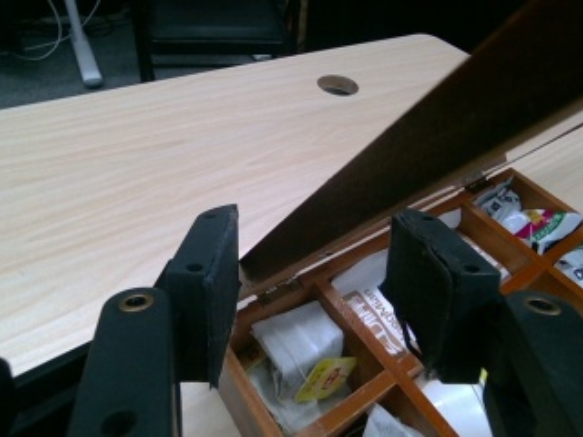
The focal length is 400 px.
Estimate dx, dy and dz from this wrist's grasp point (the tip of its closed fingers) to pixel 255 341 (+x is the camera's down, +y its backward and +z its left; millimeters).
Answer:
(56, -86, 25)

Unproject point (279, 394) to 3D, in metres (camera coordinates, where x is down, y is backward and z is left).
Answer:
(0.082, -0.184, 0.006)

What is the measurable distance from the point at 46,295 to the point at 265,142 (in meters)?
0.22

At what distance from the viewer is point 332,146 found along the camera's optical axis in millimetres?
382

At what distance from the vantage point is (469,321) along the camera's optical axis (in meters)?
0.07

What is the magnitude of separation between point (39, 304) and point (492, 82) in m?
0.27

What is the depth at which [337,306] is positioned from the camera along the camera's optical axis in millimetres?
201

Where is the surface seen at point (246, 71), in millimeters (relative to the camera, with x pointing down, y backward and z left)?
(-173, -463, 53)

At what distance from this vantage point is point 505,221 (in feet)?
0.89

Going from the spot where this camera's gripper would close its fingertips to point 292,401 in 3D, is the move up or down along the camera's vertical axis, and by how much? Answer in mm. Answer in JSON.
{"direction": "down", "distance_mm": 80}

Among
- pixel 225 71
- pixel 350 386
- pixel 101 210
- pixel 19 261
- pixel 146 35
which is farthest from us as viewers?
pixel 146 35

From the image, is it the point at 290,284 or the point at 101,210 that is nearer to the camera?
the point at 290,284

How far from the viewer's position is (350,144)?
1.276 feet

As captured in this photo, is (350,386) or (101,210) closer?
(350,386)

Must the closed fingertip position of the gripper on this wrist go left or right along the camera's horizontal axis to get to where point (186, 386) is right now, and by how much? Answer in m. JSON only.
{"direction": "left", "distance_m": 0.065}

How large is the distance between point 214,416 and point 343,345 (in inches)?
3.08

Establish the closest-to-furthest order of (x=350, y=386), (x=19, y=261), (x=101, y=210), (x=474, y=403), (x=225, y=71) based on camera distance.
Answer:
(x=474, y=403)
(x=350, y=386)
(x=19, y=261)
(x=101, y=210)
(x=225, y=71)

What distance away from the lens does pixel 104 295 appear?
0.24 meters

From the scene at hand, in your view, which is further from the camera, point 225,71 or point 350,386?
point 225,71

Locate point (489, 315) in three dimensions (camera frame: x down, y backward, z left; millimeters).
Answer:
(15, -63, -31)

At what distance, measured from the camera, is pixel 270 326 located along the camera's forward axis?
0.20 metres

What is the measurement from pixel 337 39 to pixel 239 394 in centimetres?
154.1

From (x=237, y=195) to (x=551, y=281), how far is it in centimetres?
22.1

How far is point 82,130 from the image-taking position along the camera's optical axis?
35.3 centimetres

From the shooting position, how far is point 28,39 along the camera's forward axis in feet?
5.82

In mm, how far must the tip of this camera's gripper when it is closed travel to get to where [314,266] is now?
102

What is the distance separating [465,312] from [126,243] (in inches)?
9.99
